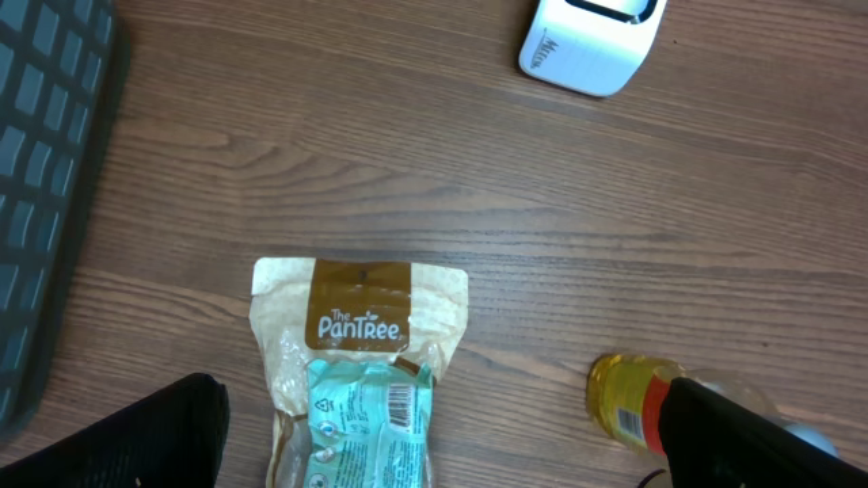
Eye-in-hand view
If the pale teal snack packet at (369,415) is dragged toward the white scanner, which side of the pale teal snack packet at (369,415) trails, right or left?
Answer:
left
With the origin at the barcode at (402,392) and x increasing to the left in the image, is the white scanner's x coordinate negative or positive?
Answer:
negative
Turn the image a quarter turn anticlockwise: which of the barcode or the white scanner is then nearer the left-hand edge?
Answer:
the white scanner
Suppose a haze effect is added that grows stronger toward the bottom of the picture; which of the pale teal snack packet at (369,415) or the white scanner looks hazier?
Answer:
the pale teal snack packet
